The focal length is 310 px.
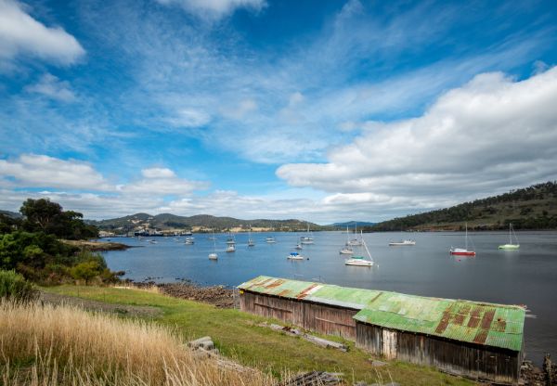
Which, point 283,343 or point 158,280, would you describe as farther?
point 158,280

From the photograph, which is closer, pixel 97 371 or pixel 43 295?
pixel 97 371

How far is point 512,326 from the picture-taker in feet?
60.2

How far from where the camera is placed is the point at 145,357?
7219 mm

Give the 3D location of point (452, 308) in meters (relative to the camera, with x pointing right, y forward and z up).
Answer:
(11.73, 21.19, -7.79)

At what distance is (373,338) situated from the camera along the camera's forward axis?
21.4 m

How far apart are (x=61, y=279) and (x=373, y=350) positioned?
124 feet

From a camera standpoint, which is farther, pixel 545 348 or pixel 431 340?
pixel 545 348

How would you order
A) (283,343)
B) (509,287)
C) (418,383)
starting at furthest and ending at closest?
(509,287) → (283,343) → (418,383)

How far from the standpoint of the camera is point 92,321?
977 cm

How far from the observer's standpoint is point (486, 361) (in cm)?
1762

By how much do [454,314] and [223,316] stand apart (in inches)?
671

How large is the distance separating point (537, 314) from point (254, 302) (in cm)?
3464

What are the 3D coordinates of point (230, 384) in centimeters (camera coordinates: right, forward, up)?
(-74, 485, -295)

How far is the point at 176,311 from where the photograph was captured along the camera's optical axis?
26281mm

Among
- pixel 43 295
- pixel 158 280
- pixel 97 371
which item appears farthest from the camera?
pixel 158 280

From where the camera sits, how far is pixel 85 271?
4044 cm

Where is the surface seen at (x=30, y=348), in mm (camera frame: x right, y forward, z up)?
(-6538, 8281, -4094)

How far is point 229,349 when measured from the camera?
1469 cm

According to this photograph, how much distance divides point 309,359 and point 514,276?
6370 cm

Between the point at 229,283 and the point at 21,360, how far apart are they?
58572 mm

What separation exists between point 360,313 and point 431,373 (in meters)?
5.67

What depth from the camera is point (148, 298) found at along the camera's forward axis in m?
32.9
